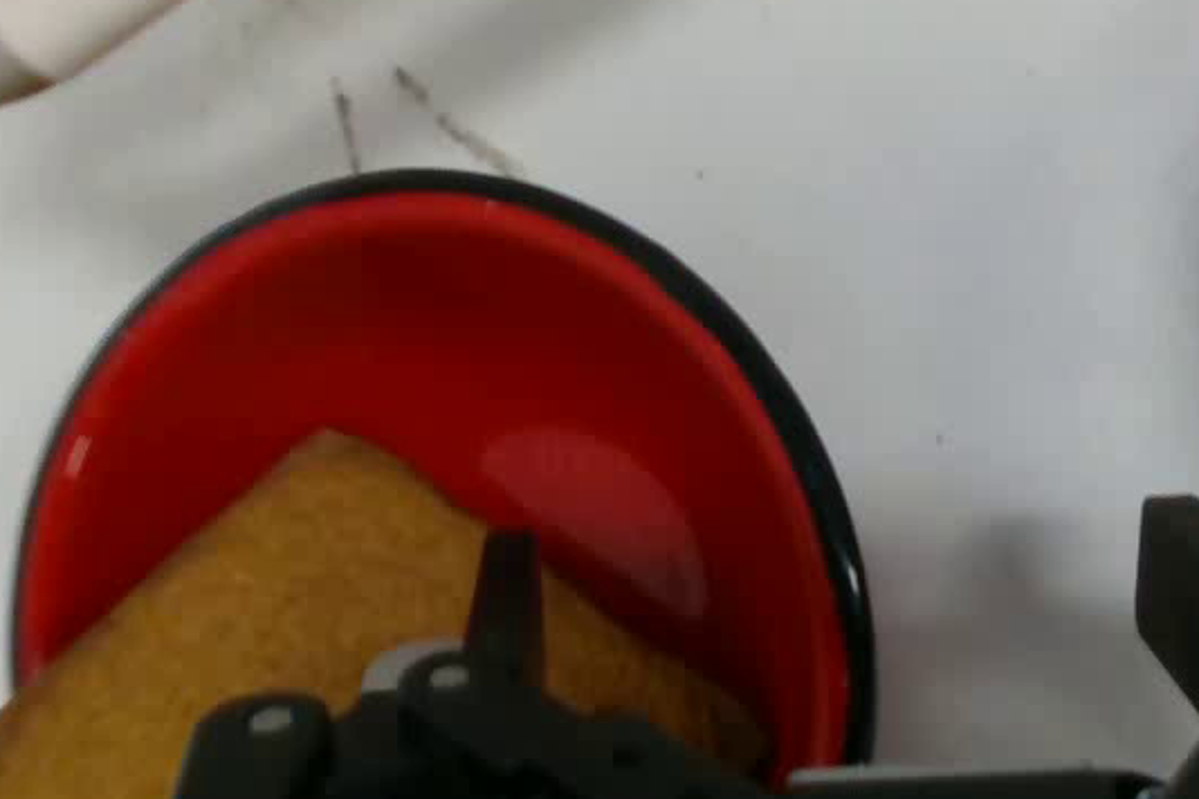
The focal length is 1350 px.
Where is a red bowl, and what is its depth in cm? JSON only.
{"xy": [470, 322], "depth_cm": 24.7}
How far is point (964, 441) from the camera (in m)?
0.24
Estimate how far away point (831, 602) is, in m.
0.20
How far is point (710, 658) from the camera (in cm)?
24.8
